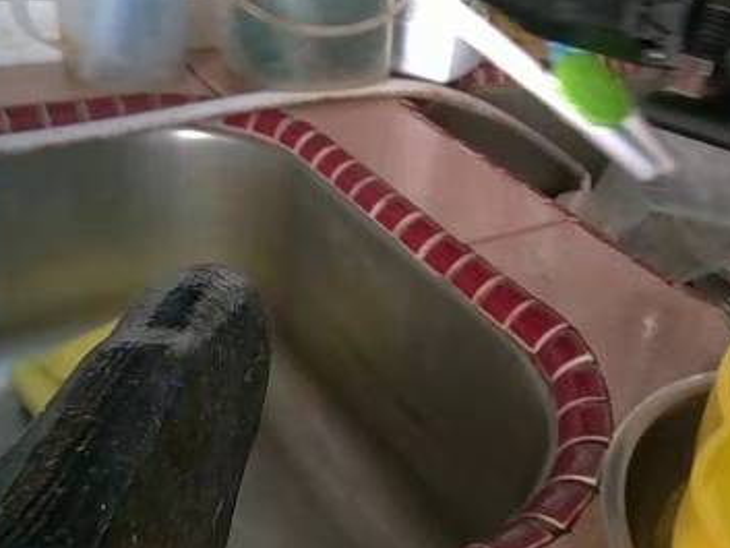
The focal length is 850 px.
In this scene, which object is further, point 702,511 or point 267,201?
point 267,201

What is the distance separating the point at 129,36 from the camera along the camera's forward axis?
0.453 meters

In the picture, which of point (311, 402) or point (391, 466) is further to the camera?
point (311, 402)

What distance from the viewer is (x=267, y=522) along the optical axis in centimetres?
42.9

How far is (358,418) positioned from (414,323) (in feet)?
0.268

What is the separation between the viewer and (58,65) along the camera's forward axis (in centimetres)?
48.8

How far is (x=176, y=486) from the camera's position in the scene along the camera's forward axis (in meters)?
0.075

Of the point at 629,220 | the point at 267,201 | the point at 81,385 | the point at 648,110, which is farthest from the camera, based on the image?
the point at 629,220

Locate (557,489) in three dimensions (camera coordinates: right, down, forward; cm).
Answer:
(5.7, 6.4, 24.7)

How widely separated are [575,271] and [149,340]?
0.959 feet

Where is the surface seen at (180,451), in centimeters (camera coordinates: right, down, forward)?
(-1.6, 1.6, 7.5)

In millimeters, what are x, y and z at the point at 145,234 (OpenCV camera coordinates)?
(-123, -23, 482)

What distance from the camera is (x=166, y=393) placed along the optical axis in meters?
0.074

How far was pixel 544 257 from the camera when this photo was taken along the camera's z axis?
0.360m

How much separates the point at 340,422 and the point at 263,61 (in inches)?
7.85

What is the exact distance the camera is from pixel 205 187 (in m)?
0.473

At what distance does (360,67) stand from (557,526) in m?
0.318

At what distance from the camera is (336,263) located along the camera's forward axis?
42.8 cm

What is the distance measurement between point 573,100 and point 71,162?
0.989 ft

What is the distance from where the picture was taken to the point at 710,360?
30.2cm

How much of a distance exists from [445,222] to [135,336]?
1.001 ft

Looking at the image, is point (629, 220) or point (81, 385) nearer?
point (81, 385)

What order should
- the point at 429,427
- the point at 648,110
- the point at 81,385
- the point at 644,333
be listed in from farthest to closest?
the point at 429,427 → the point at 644,333 → the point at 648,110 → the point at 81,385
